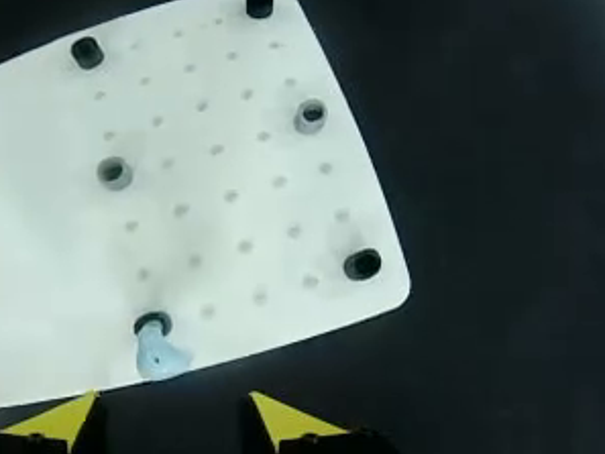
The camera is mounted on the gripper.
Q1. How much further from the lens than the pale blue earbud at (157, 353) is the point at (434, 408)? No need to be exact. Don't use digits.
A1. Five centimetres

Q2. How much further from the lens than the point at (190, 277) is the point at (316, 11)? No need to be exact. Don't use digits.
A2. Four centimetres

Q3. Quick one: depth of the point at (184, 224)? No need to be exact. Don't use digits.
A3. Sixteen centimetres

Q4. How much distance separates the camera from the point at (182, 233)? No need to be exact. Don't use digits.
A4. Sixteen centimetres

Q5. Give an estimate of the distance between the pale blue earbud at (157, 353) and the point at (184, 224). No need to be exact. Don't use digits.
A5. Five centimetres

Q6. depth from camera for the point at (174, 112)
No need to be exact. Don't use digits.
A6. Seventeen centimetres

Q7. How far is the point at (345, 227) from me, looking through this camera? No need to be exact. Don't use digits.
A7. Seventeen centimetres

